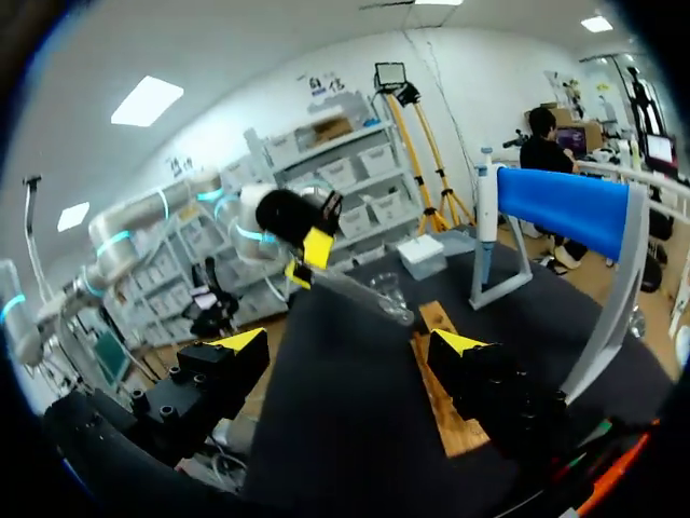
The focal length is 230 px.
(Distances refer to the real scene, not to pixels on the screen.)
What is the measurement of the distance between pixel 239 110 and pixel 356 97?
1307 mm

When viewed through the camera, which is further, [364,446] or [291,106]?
[291,106]

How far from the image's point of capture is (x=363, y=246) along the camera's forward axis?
7.347ft

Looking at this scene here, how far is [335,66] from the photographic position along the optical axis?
1.876 meters

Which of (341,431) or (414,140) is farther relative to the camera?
(414,140)

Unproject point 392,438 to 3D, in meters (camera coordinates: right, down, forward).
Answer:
(0.062, 0.264, 0.237)

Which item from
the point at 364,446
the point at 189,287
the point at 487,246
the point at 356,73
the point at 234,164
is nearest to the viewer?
the point at 364,446

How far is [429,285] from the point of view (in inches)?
21.70

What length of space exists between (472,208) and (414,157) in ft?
4.103

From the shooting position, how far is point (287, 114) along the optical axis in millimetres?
2046

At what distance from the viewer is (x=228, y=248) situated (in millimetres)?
2398

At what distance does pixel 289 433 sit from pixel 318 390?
4.23 inches

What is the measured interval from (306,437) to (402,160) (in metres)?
2.174

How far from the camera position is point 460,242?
631mm

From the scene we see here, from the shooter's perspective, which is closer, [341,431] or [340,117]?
[341,431]

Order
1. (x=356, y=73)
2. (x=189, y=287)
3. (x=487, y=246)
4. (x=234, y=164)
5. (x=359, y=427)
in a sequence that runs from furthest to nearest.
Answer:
(x=189, y=287) → (x=356, y=73) → (x=234, y=164) → (x=487, y=246) → (x=359, y=427)

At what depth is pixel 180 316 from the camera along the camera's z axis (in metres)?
2.321

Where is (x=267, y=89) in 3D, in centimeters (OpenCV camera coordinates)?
(-89.8, -180.0, 192.6)

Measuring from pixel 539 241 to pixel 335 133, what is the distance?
2.176 m

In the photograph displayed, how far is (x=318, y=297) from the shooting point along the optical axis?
733 millimetres

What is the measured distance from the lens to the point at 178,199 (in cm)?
52.6

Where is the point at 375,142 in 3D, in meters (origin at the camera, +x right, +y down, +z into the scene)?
(0.272, -1.117, 2.139)

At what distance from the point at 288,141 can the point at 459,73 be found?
2235 mm
